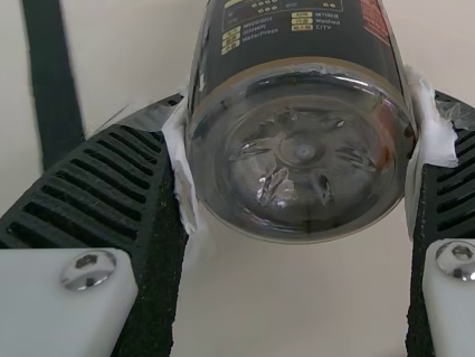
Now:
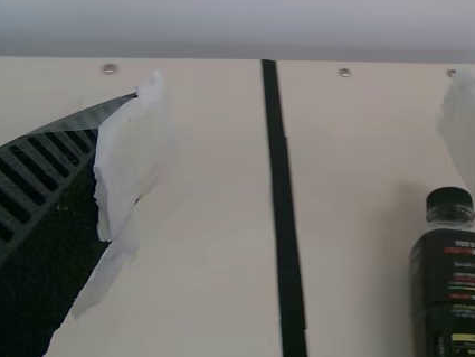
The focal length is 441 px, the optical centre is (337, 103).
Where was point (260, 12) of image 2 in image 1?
out of view
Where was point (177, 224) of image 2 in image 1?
out of view
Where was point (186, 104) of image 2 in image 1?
out of view
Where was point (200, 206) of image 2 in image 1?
out of view
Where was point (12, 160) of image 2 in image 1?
on the gripper
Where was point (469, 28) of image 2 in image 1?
out of view
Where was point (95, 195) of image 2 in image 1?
on the gripper
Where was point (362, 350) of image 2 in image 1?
[239, 289]
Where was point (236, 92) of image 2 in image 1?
out of view
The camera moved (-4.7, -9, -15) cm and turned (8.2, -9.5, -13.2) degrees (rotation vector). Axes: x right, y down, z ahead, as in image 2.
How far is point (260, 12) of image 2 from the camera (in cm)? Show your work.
Same point in image 1: out of view, so can't triangulate
Depth by eye ≈ 51.5 cm
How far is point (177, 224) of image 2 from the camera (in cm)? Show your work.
Same point in image 1: out of view, so can't triangulate
Depth by eye ≈ 35.6 cm
